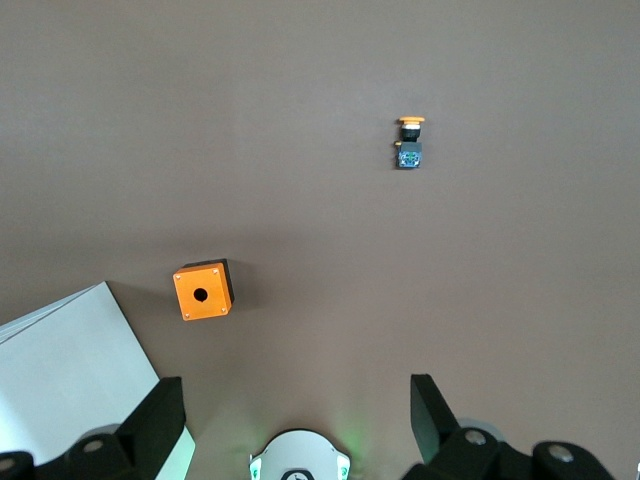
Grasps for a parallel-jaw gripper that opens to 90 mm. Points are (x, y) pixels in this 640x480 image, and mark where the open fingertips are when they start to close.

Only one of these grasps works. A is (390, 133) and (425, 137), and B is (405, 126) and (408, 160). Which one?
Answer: A

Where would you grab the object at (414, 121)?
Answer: [[390, 143], [423, 143]]

